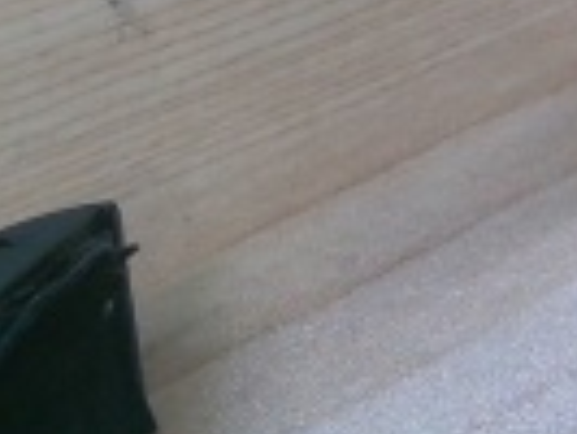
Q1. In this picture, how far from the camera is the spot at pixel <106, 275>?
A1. Around 8.4 cm.

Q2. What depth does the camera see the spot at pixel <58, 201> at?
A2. Around 11.9 cm.

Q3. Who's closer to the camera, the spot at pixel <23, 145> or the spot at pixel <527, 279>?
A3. The spot at pixel <527, 279>.

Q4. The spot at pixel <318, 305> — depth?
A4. Around 10.6 cm.

